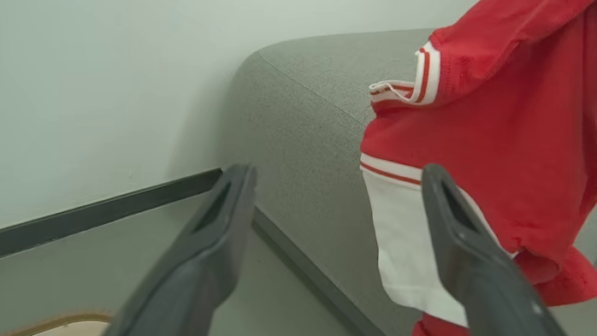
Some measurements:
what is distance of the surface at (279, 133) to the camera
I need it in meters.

0.569 m.

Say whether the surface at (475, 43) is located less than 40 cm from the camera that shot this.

Yep.

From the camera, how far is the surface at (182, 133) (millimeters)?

725 mm.

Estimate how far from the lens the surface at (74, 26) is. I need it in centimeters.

53.4 cm.

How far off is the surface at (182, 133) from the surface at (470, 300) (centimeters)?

68.9 cm.

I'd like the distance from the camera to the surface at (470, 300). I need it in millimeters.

82 mm.

